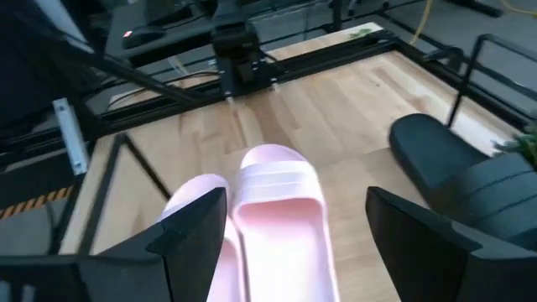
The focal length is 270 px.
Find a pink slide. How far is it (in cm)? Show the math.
Pixel: (280, 213)
Endpoints: (240, 231), (327, 219)
Span in the image = sqrt((327 - 240)^2 + (231 - 219)^2) = 88 px
Physical span ≈ 9.1 cm
Distance = focal length * physical span / span in the image = 270 * 9.1 / 88 = 27.9 cm
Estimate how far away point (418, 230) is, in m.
0.074
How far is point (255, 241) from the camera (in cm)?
28.4
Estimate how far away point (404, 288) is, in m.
0.081
